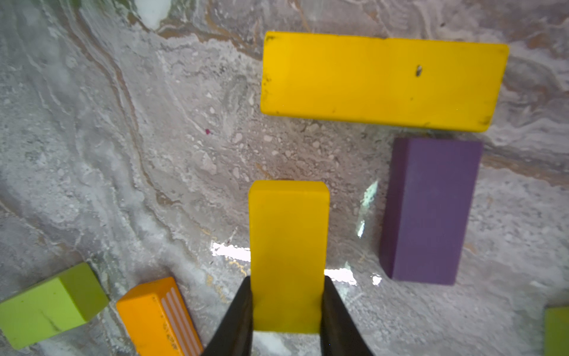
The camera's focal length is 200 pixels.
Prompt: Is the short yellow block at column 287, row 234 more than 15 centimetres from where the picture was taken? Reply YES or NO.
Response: NO

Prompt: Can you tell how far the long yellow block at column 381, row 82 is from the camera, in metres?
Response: 0.078 metres

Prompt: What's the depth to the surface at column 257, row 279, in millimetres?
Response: 80 millimetres

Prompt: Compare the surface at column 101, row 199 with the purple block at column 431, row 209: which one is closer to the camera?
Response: the purple block at column 431, row 209

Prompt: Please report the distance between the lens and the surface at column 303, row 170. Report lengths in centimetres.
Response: 10.2 centimetres

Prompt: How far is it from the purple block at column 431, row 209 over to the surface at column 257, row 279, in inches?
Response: 3.0 inches

